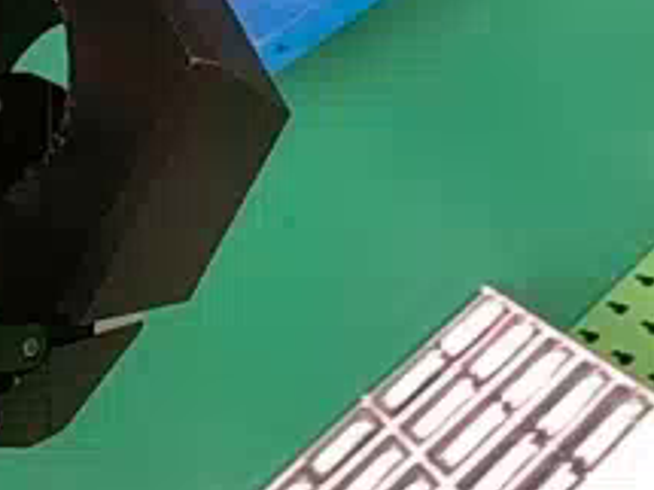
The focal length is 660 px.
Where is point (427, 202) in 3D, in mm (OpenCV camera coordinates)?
(89, -37, 574)

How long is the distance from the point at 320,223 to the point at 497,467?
0.784 feet

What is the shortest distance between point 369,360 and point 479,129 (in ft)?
0.77

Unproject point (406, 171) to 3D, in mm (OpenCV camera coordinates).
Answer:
(68, -61, 552)

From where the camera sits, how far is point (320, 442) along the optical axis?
0.61 metres

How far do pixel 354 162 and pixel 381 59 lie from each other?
3.25 inches

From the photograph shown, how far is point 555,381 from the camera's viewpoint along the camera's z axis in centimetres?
52.9

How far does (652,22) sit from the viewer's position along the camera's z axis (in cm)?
61.4

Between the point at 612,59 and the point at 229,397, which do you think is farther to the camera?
the point at 612,59

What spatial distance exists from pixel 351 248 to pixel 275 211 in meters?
0.08

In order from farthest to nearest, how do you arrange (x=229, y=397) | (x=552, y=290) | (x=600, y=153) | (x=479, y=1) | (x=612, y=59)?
(x=552, y=290) > (x=600, y=153) > (x=612, y=59) > (x=229, y=397) > (x=479, y=1)

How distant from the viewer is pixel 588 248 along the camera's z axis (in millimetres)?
699

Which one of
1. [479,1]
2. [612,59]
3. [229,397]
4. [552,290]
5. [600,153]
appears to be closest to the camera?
[479,1]

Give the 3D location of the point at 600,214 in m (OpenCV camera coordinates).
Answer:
(0.299, -0.033, 0.687)

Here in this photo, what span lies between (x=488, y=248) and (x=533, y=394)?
0.515 feet

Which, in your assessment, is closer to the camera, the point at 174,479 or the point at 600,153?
the point at 174,479

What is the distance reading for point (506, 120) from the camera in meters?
0.58

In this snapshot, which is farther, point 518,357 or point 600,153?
point 600,153

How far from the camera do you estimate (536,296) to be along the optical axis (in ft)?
2.26

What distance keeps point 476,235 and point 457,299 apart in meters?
0.07

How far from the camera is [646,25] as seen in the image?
611 mm

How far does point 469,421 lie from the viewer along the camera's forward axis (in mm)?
544

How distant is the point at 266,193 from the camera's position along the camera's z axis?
50.5 cm
